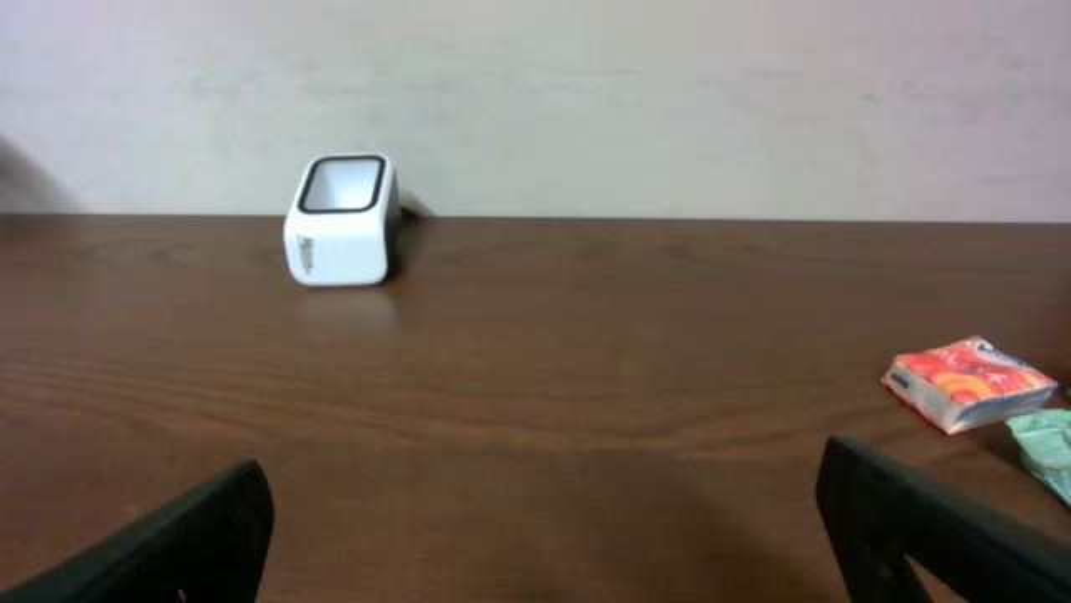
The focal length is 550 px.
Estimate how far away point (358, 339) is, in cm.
42.2
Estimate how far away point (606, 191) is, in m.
0.590
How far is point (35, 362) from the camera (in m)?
0.402
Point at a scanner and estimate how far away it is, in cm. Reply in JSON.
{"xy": [343, 218], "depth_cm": 46.1}
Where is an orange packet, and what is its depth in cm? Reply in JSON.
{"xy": [969, 384], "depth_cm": 31.7}
